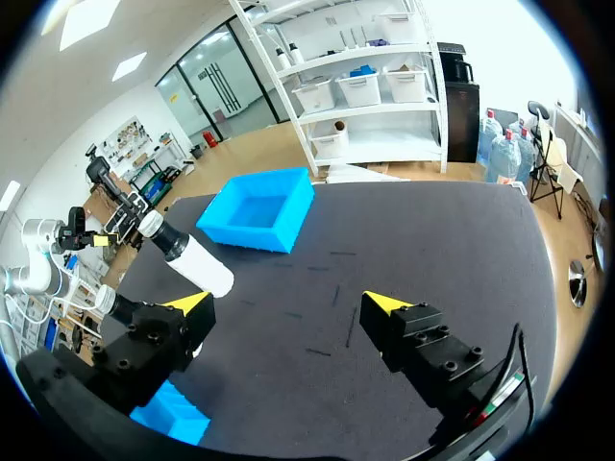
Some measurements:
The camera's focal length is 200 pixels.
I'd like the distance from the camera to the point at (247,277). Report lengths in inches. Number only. 14.6
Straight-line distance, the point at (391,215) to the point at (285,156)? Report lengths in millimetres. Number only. 2226
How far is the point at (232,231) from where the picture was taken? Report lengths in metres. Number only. 0.385
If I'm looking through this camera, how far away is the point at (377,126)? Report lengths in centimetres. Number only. 151.1
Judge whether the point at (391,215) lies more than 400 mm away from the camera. No
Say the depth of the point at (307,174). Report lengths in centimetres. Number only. 40.5
